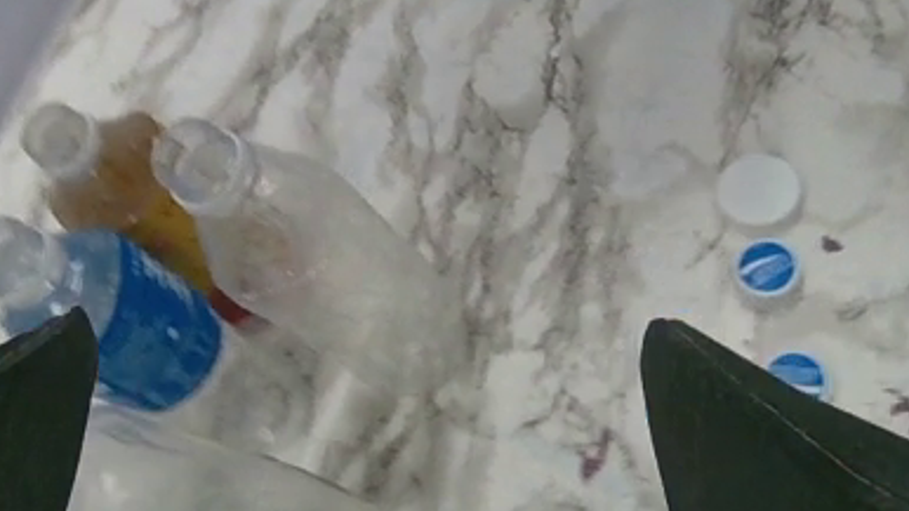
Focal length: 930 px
(1) Reading the picture like a line of English text, which of the white cap @ x=759, y=191 or the bottle @ x=302, y=250 would you reach last?
Solution: the white cap
(2) After rotating this photo by 360 degrees, is the bottle @ x=302, y=250 to the left or right of the white cap @ x=759, y=191?
Solution: left
